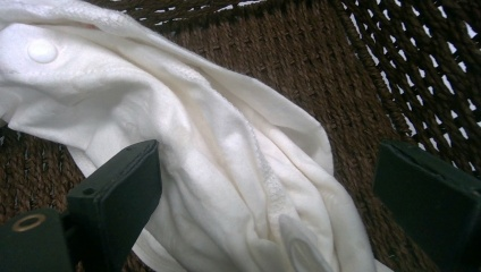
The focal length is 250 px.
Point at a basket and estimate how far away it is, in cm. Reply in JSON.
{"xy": [318, 62], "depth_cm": 16.8}
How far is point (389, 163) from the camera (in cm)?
8.3
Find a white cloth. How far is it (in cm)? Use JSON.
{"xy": [227, 147], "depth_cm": 8.3}
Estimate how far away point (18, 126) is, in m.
0.099
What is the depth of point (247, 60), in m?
0.169
